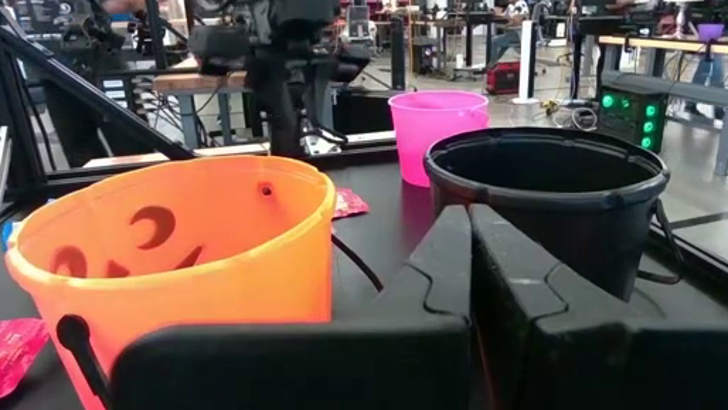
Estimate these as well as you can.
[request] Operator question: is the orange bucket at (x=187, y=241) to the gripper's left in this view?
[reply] Yes.
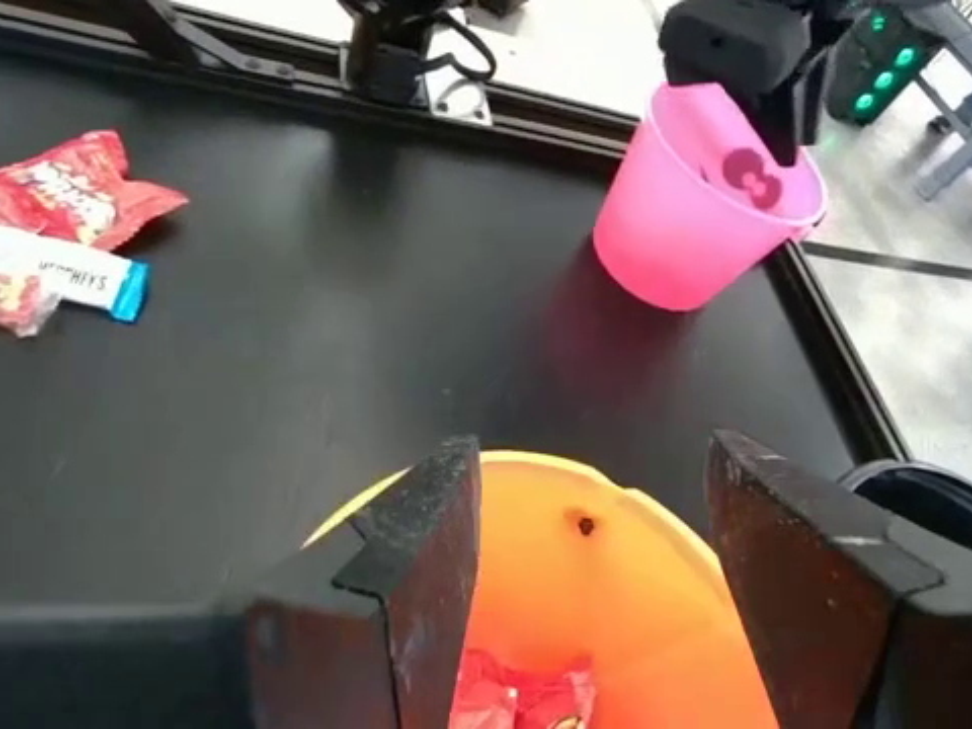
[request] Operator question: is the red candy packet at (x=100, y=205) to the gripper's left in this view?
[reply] Yes.
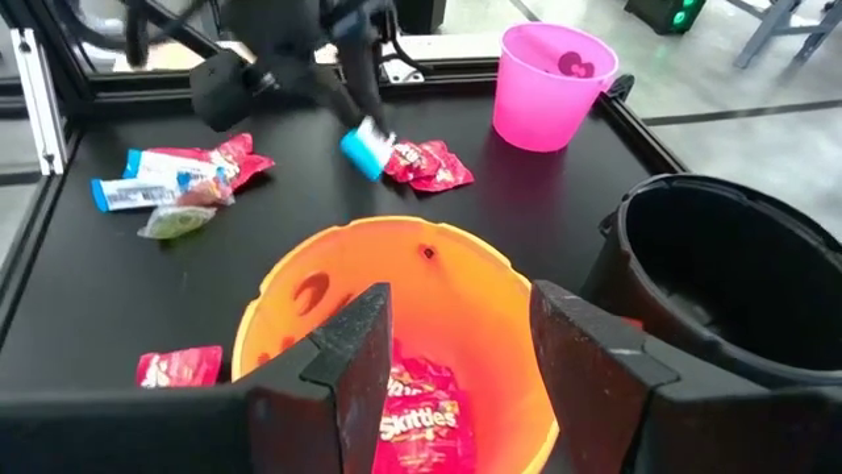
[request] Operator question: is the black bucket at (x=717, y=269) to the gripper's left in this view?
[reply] No.
